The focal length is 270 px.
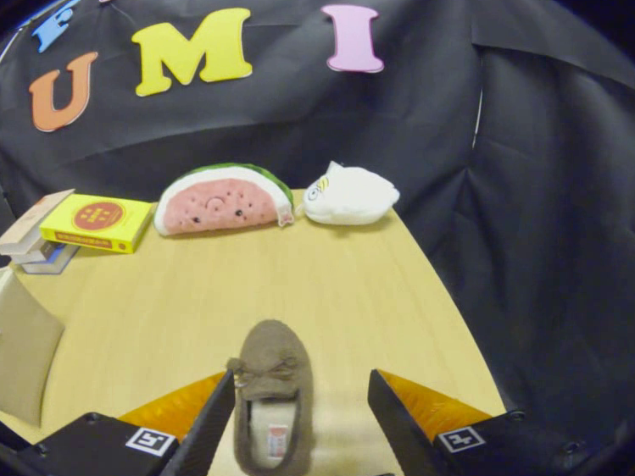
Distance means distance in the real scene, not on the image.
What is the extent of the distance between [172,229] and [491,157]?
0.940 m

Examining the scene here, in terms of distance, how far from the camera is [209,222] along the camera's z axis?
527 millimetres

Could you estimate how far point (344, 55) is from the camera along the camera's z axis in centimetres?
60.8

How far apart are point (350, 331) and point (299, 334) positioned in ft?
0.234

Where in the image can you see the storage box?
(5,345)

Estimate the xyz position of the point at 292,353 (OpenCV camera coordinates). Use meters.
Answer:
(-0.027, 0.145, 0.274)

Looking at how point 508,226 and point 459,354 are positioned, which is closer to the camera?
point 459,354

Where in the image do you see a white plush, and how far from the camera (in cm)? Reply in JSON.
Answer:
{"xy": [350, 194], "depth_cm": 53.1}

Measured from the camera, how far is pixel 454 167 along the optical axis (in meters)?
0.854

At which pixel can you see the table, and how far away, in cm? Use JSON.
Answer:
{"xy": [302, 285], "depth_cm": 44.0}

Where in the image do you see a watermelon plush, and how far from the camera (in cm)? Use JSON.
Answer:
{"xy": [224, 199], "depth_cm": 51.6}

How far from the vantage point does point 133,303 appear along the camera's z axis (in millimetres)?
375

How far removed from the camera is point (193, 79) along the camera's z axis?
1.924 ft

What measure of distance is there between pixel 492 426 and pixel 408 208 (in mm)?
945

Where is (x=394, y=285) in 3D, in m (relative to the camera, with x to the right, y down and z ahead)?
(0.130, 0.089, 0.441)

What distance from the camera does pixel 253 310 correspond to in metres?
0.389

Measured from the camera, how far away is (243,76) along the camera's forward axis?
0.614 metres

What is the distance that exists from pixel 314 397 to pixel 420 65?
981mm

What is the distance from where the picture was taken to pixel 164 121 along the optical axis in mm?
641

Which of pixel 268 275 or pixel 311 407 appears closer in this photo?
pixel 311 407

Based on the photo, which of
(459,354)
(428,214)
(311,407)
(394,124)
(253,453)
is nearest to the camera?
(253,453)
